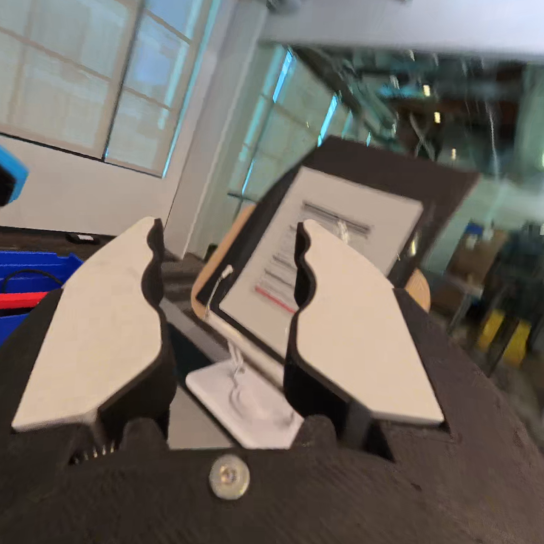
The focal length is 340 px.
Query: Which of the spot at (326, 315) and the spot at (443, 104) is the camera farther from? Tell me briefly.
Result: The spot at (443, 104) is deeper.
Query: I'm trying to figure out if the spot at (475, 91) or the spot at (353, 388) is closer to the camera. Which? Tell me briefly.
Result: The spot at (353, 388) is closer to the camera.
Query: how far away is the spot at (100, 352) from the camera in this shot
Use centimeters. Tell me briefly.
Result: Maybe 7.2 cm.
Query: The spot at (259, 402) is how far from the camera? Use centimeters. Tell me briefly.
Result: Depth: 64.1 cm.
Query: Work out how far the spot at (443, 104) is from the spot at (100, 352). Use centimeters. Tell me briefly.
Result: Close to 564.4 cm.
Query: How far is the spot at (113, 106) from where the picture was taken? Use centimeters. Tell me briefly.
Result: 282.2 cm or so.
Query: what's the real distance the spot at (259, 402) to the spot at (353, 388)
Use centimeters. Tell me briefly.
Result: Straight line: 60.8 cm.
